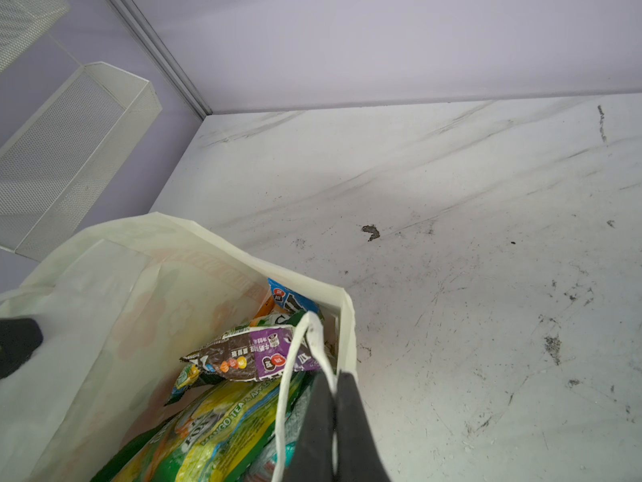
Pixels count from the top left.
Q1. Which is farther out, the spot at [640, 69] or the spot at [120, 363]?
A1. The spot at [640, 69], it's more distant.

Q2. I'd like the distance from the camera to the spot at [288, 108]. A rough figure will do.
A2. Around 0.67 meters.

Q3. Camera distance of the spot at [375, 115]? A rough figure will do.
A3. The camera is 0.54 meters from the spot at [375, 115].

Q4. Could you figure out which of the spot at [144, 70] and the spot at [286, 32] is farther away?
A4. It would be the spot at [144, 70].

Q5. Camera distance of the spot at [360, 139]? A rough figure will do.
A5. The camera is 0.52 meters from the spot at [360, 139].

Q6. how far apart the spot at [375, 115] and the spot at [286, 32]
A rough figure will do.
A6. My estimate is 0.23 meters.

Q7. what's the real distance the spot at [360, 139] to the spot at [640, 69]
A rough figure will do.
A7. Somewhere around 0.43 meters.

Q8. Measure the spot at [288, 108] to the spot at [120, 363], straight line. A rough figure will do.
A8. Estimated: 0.61 meters.

